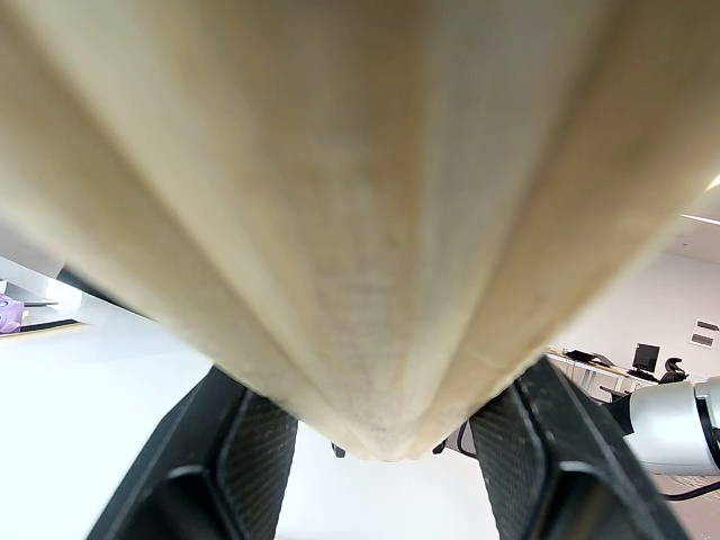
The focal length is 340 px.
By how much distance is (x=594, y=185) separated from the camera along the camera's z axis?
4.9 centimetres

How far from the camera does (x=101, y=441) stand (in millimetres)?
407

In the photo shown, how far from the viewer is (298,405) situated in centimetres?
6.3

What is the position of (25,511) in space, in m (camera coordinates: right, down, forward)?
(-0.302, 0.190, 0.287)

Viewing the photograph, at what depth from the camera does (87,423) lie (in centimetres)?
42.9

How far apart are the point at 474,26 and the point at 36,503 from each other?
0.463 metres

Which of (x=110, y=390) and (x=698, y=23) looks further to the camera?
(x=110, y=390)

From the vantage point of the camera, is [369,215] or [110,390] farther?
[110,390]

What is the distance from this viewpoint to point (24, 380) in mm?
477

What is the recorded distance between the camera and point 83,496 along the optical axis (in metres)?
0.324

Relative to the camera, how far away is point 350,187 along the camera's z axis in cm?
4.8

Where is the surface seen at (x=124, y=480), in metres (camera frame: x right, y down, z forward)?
(-0.035, 0.026, 0.048)

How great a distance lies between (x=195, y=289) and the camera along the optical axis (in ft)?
0.175

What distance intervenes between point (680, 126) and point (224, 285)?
0.234 ft

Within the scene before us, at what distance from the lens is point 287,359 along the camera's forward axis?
0.055 metres

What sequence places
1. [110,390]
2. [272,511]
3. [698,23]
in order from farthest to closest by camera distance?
1. [110,390]
2. [272,511]
3. [698,23]

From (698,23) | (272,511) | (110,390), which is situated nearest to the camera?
(698,23)

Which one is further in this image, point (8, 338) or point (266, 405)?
point (8, 338)

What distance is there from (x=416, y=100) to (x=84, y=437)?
53.7 cm

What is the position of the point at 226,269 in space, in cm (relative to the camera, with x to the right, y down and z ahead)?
(-2.2, -0.4, 5.2)

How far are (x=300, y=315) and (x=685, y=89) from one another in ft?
0.214

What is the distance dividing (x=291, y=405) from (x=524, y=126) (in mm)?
58

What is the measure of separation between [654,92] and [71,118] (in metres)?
0.096
